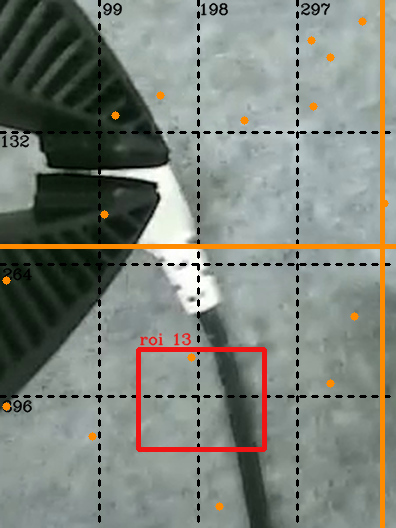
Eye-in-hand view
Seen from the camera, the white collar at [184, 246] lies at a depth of 178 mm.
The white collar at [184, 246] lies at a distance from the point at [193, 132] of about 27 mm.
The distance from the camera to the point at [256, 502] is 166 mm.
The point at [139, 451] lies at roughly 174 mm from the camera.
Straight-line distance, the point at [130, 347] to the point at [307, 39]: 81 mm.
